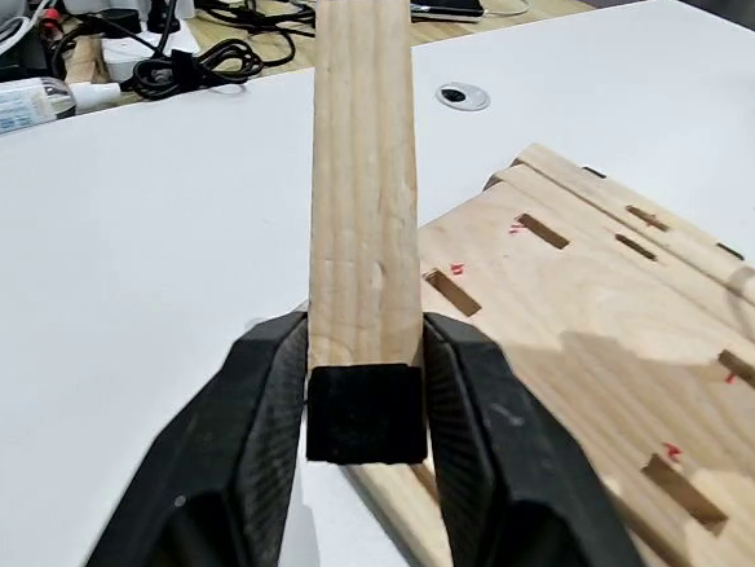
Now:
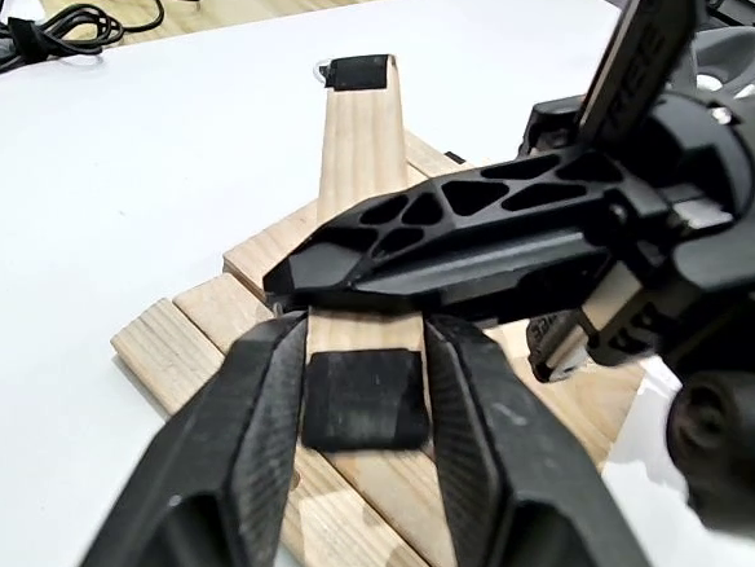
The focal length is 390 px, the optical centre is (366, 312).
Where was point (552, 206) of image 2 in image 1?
moved
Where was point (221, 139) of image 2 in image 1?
hidden
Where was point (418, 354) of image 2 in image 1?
moved
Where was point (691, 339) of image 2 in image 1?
moved
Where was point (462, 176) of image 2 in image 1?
moved
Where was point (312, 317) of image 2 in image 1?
moved
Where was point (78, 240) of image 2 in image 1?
[229, 242]
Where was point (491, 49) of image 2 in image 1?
[614, 69]
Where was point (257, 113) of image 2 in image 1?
hidden
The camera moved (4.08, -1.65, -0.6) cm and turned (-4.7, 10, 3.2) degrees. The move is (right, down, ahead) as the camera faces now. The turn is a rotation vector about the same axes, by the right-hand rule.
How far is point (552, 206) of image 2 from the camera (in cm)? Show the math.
Match in image 1: it moved, so can't triangulate
Depth by eye ≈ 9.0 cm
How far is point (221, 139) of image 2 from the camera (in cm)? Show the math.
Match in image 1: hidden, so can't triangulate
Depth by eye ≈ 32.9 cm
